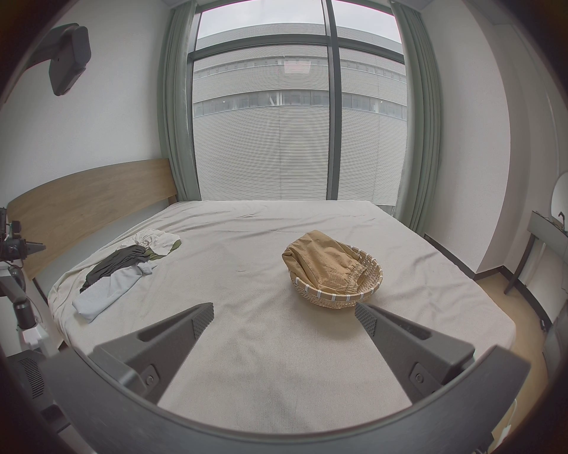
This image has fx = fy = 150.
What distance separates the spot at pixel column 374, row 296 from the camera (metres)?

around 0.371 metres

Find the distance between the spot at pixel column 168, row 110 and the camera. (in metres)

around 1.008 metres

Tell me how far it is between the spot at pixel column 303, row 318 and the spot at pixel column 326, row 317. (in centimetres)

around 5.8 centimetres

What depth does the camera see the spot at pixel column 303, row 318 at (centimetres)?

around 33.5 centimetres

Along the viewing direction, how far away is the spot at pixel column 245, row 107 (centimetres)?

around 118.8 centimetres

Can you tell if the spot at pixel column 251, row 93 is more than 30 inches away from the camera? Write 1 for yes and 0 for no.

1

